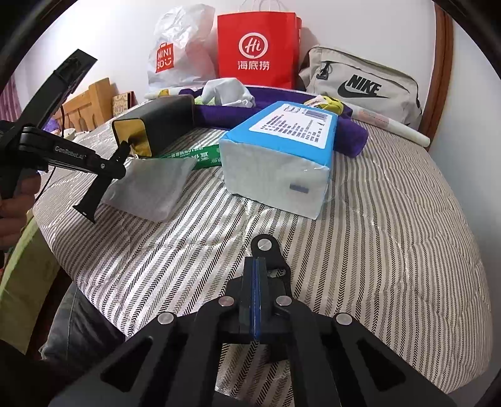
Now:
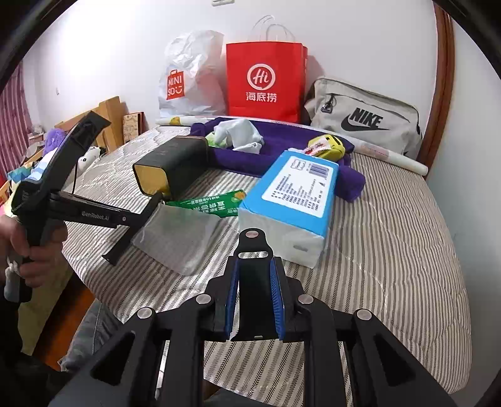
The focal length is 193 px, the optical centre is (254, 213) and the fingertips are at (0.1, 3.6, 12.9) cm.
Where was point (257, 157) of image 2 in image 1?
[247, 110]
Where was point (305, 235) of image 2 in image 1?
[305, 167]
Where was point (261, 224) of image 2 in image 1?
[248, 158]
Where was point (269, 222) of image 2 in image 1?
[258, 154]
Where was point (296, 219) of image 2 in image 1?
[292, 148]
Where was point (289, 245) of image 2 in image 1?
[284, 186]
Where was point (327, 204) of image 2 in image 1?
[328, 141]
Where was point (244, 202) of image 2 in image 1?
[227, 134]
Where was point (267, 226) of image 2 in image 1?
[255, 160]
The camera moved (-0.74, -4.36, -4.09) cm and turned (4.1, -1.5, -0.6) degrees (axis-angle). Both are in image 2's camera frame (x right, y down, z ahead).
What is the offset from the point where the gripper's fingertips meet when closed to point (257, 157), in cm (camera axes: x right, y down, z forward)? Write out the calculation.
Match in image 1: (247, 110)
Lens distortion: too large to triangulate
Depth by eye ≈ 31.9 cm
Right of the camera ≈ 0.4 cm
Down from the camera ≈ -9.4 cm
Offset = (right, down, depth) - fingertips = (0.4, -9.4, 31.9) - (0.1, 3.6, 12.9) = (0.3, -13.0, 19.0) cm
Between the fingers? no
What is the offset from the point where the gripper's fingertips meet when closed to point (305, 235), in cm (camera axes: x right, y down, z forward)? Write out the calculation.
Match in image 1: (305, 167)
Lens distortion: small
Corrected for the turn = (305, 167) rotated by (-4.1, 1.5, 0.6) degrees = (310, 182)
Shift in y = 182 - 235 = -53 px
Pixels from centre = 182 - 213 = -31 px
Depth = (focal length × move down - pixels from centre × move ahead) / shift = (193 × (-4.36) - (-31) × (-4.09)) / (-53) = (-841.48 - 126.79) / (-53) = -968.27 / (-53) = 18.3 cm
Right of the camera ≈ 5.0 cm
Down from the camera ≈ 2.2 cm
Offset = (right, down, depth) - fingertips = (5.0, 2.2, 18.3) - (0.1, 3.6, 12.9) = (4.9, -1.4, 5.4) cm
Between the fingers? no
